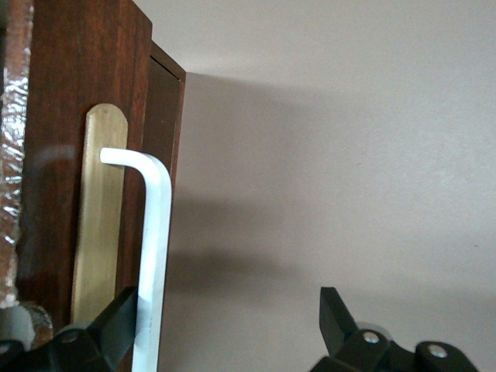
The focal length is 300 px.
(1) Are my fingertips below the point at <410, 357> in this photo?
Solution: no
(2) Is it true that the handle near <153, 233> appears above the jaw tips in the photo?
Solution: yes
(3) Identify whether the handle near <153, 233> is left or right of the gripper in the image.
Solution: left
